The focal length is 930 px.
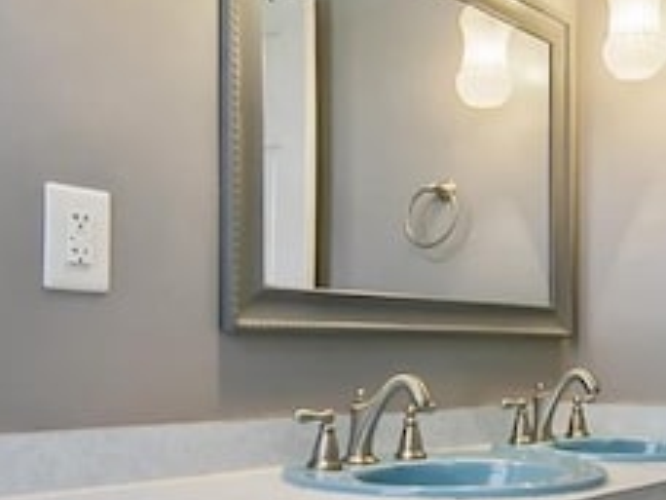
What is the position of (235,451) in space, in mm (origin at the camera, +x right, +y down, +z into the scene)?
(-140, 298, 1374)

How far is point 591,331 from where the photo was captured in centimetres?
203

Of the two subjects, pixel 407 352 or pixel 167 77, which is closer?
pixel 167 77

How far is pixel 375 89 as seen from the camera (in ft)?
5.48

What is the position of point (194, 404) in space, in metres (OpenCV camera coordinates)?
(-0.19, 0.22, 1.36)

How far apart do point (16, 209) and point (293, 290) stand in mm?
424

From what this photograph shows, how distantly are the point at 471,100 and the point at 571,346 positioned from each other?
595 mm

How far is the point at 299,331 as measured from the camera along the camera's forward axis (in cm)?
148

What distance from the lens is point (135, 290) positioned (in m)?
1.31

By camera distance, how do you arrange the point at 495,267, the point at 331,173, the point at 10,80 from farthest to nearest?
1. the point at 495,267
2. the point at 331,173
3. the point at 10,80

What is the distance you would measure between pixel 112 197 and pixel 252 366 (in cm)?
32

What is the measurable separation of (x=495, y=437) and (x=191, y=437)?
706mm

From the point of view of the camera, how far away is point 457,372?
69.9 inches

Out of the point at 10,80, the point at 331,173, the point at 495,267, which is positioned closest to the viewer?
the point at 10,80

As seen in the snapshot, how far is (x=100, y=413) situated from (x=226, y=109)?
47cm

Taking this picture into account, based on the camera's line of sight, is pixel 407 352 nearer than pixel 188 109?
No

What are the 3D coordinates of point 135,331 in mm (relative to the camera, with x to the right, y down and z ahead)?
(-258, 115, 1302)

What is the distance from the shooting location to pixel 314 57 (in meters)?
1.56

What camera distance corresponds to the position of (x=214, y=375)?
138 cm

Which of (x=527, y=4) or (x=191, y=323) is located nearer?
(x=191, y=323)

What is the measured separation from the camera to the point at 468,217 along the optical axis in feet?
5.97

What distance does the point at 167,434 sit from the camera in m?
1.31

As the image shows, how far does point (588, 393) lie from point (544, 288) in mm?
248
